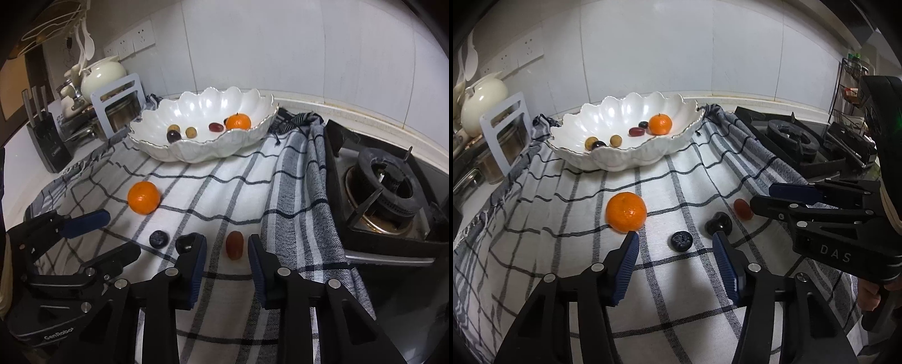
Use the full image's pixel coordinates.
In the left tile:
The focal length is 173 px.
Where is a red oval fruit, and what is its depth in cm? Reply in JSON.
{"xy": [234, 244], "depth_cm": 16.2}
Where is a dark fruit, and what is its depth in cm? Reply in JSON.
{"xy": [185, 242], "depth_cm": 15.6}
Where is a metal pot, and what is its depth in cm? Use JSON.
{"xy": [120, 109], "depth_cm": 39.3}
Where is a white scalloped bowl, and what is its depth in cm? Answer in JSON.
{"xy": [252, 140], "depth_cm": 24.2}
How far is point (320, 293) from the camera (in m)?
0.061
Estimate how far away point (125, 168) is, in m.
0.297
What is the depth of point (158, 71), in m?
0.400
